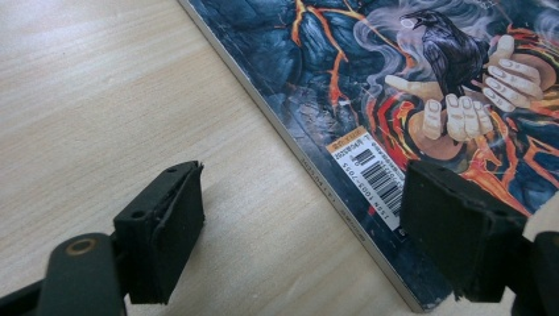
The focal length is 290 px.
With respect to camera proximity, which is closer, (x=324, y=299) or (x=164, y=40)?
(x=324, y=299)

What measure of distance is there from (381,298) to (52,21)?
0.18 m

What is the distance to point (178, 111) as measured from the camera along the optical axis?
120mm

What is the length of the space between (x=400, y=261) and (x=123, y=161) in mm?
105

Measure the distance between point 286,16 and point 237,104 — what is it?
5.5 cm

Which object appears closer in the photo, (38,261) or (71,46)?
(38,261)

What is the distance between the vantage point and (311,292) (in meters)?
0.10

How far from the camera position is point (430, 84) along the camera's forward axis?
0.13 m

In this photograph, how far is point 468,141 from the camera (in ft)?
0.39

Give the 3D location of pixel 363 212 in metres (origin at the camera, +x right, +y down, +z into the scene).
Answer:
(0.029, 0.019, 0.101)

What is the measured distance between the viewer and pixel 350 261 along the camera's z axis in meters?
0.10

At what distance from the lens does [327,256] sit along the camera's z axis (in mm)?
101

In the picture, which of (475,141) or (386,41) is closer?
(475,141)

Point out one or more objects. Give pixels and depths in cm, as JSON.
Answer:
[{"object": "magazine", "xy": [409, 86], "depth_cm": 13.1}]

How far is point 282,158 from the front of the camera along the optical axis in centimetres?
11.6

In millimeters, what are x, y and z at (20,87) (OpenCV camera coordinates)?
(-107, -29, 117)

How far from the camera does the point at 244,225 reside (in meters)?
0.10

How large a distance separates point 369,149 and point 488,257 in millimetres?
58
